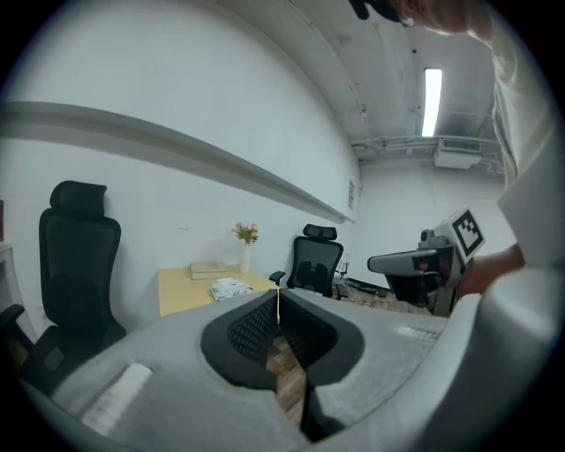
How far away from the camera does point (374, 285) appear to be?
8.368ft

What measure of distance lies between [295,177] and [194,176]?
0.832 metres

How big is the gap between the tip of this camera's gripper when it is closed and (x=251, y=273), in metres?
0.866

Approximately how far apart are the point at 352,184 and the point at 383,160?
1418 mm

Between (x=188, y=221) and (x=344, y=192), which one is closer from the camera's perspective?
(x=188, y=221)

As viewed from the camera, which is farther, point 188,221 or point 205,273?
point 188,221

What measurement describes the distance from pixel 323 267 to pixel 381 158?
11.408ft

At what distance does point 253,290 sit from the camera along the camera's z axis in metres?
0.665

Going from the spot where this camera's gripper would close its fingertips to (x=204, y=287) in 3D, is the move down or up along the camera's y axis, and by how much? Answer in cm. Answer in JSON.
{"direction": "down", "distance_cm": 27.0}

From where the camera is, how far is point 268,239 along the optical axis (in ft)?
4.072

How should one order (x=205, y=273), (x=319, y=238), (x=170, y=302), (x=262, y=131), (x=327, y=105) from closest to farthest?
(x=170, y=302) < (x=205, y=273) < (x=262, y=131) < (x=319, y=238) < (x=327, y=105)

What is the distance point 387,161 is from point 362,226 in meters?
1.869

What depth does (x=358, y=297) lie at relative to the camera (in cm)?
214.3

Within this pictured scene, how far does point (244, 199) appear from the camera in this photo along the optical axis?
1017mm

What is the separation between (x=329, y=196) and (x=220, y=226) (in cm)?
146.7

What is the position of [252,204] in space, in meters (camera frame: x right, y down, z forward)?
(-0.238, -0.165, 1.075)

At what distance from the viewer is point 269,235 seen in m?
1.242

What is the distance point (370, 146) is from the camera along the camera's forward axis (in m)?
2.497

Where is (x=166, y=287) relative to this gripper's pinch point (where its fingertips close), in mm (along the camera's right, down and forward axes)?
(-552, 247, 372)

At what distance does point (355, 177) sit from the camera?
283.3cm

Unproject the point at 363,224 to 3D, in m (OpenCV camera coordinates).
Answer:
(2.050, 0.009, 3.016)

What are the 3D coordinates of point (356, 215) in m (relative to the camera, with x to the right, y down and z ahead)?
(1.822, -0.205, 2.976)

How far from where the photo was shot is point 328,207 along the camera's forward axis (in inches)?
73.62

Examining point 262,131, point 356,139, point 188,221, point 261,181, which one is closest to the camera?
point 188,221

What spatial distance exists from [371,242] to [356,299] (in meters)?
1.432

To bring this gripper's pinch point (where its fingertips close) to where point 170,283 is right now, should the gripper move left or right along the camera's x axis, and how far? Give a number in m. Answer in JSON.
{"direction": "left", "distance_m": 0.560}

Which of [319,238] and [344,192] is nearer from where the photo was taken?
[319,238]
